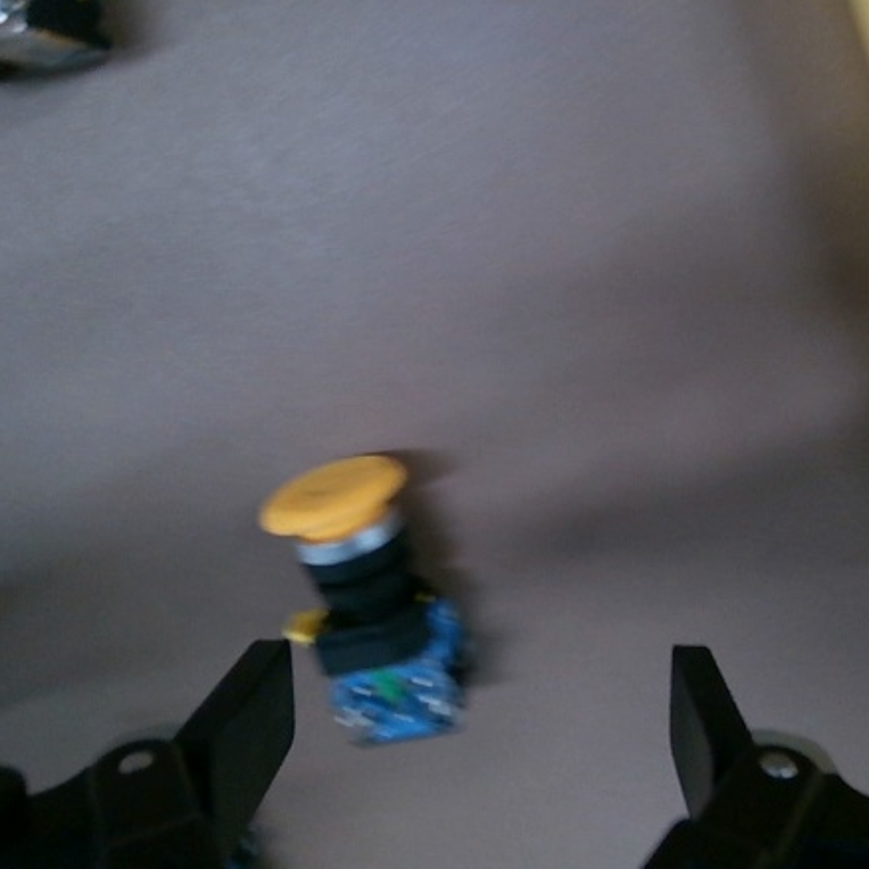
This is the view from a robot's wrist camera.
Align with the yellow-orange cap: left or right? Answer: left
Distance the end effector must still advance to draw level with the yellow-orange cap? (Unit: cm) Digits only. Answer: 4.2
